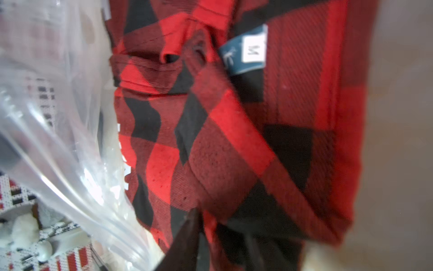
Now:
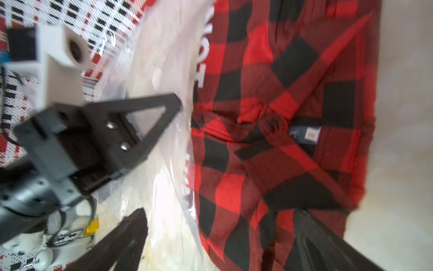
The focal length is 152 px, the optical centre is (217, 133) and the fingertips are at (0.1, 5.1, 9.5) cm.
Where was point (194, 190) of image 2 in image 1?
[132, 169]
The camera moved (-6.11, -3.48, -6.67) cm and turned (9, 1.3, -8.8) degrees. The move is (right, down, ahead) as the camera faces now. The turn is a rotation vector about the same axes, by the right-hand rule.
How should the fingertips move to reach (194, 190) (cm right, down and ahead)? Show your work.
Match in image 1: (132, 169)
Lens distortion: small
Corrected for the turn = (132, 169) rotated by (-9, -1.3, 8.8) degrees = (117, 181)
Shift in x = 117 - 194 = -77 px
Pixels from centre = 117 - 217 = -100 px
Depth = (focal length * move right - pixels from centre * move ahead) / shift = (152 * (-6.11) - (-100) * (-6.67)) / (-77) = (-928.72 - 667) / (-77) = -1595.72 / (-77) = 20.7 cm
Right of the camera ≈ -3.1 cm
Down from the camera ≈ 7.3 cm
From the fingertips = (right, down, depth) - fingertips = (-3.1, 7.3, 20.7) - (0.1, 5.1, 9.5) = (-3.2, 2.2, 11.2) cm
Is that point where the fingertips would close? no
